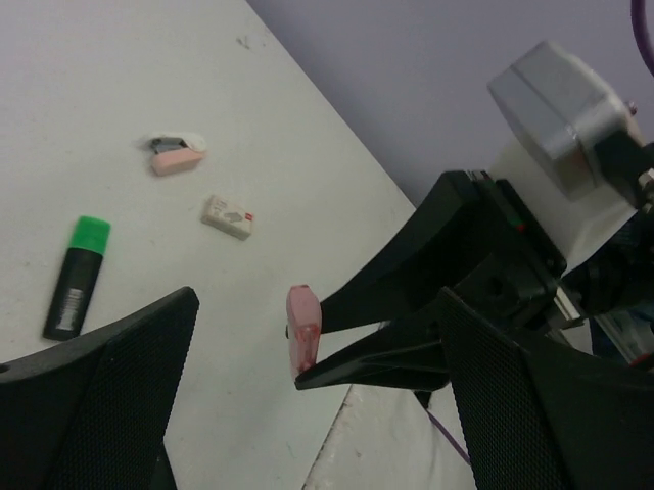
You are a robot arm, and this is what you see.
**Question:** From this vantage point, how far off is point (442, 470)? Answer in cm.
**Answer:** 50.1 centimetres from the camera.

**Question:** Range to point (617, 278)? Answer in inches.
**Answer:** 7.6 inches or so.

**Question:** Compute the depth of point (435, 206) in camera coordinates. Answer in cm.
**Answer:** I'd say 18.1 centimetres.

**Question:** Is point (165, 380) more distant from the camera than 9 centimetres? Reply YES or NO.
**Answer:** YES

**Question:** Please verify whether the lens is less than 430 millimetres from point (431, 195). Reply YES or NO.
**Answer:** YES

